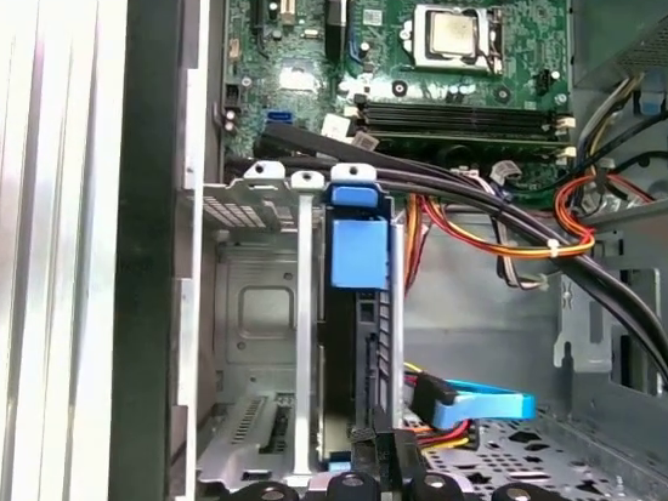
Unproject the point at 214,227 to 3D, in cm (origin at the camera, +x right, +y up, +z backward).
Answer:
(-7.6, 1.5, -31.2)

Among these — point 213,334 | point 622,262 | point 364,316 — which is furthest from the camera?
point 213,334

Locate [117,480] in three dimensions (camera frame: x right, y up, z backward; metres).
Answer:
(-0.071, -0.076, -0.159)

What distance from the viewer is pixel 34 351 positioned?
33.0 centimetres

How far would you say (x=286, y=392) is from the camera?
0.327 metres

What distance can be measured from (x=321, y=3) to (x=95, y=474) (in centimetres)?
35.8

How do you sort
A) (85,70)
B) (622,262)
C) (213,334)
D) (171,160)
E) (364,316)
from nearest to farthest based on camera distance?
(171,160)
(364,316)
(622,262)
(213,334)
(85,70)

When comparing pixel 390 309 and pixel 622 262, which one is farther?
pixel 622 262

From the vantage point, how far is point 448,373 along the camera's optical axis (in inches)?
13.25

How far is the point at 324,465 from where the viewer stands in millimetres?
181

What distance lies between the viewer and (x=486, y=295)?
1.127 ft

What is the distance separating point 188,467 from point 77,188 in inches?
9.62

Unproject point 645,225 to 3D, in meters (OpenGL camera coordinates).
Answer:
(0.174, 0.014, -0.258)

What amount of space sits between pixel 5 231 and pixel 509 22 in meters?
0.382

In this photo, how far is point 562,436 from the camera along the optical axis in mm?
277

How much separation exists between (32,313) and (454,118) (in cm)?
31.8

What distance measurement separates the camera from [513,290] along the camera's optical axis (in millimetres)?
345

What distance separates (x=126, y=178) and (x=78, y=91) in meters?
0.226

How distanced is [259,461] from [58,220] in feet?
0.773

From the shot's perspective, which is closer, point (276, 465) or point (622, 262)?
point (276, 465)

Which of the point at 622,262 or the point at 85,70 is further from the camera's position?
the point at 85,70

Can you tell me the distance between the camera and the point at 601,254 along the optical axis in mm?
299

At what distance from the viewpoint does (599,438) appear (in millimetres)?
287
